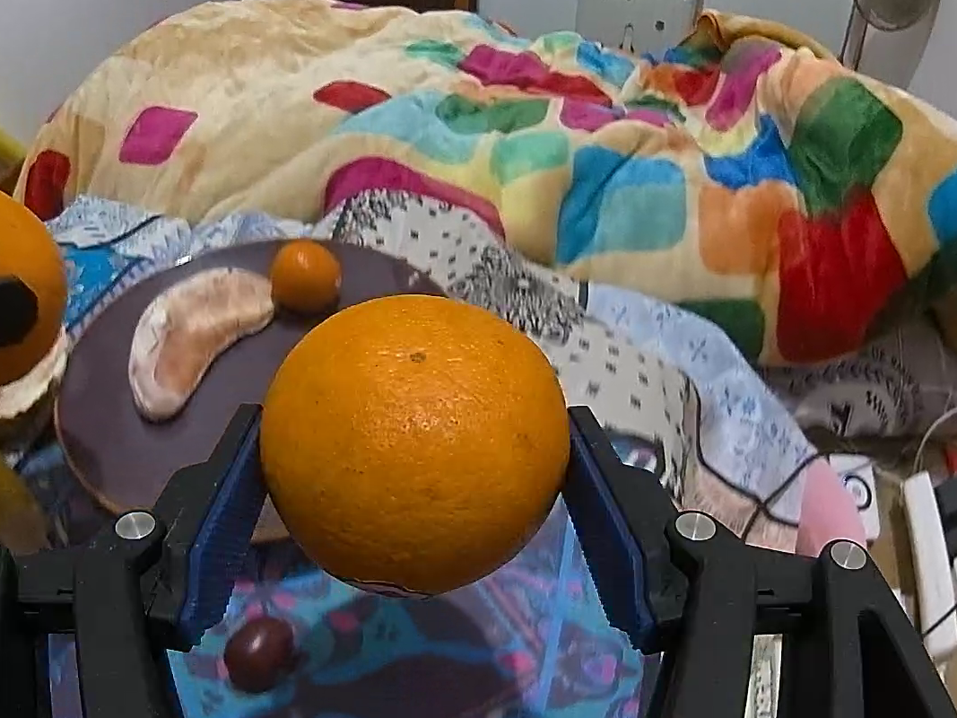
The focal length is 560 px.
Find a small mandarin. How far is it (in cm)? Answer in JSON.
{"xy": [304, 274], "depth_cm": 27.4}
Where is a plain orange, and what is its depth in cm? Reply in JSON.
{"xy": [413, 445], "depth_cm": 8.7}
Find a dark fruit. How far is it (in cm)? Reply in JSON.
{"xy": [259, 652], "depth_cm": 14.0}
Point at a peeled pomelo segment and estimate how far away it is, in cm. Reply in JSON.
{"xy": [192, 338], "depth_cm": 25.0}
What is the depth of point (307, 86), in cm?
60.4
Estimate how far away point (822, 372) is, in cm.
40.6
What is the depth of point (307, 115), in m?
0.557
